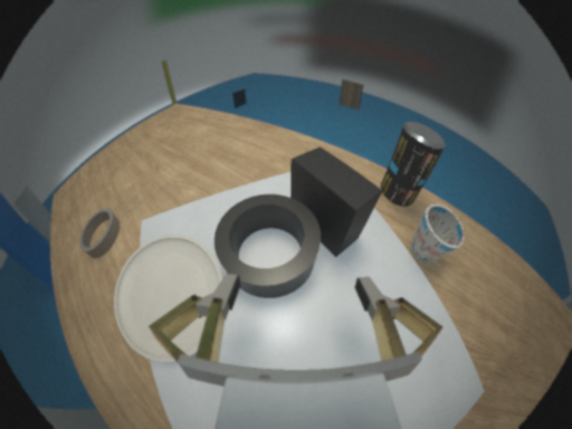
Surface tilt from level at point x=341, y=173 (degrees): 0
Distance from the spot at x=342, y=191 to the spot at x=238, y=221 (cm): 11.5
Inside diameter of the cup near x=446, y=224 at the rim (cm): 6.0
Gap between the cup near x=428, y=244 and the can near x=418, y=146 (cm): 4.1
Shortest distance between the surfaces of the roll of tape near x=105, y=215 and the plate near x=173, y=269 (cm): 7.2
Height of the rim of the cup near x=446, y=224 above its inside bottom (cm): 5.1
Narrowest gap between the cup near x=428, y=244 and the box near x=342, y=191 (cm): 7.2
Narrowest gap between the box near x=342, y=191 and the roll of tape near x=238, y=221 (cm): 0.5
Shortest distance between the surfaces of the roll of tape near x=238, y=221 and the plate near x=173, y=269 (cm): 0.6
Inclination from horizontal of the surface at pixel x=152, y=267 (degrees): 0
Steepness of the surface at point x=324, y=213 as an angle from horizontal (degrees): 90
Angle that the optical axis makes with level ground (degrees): 52
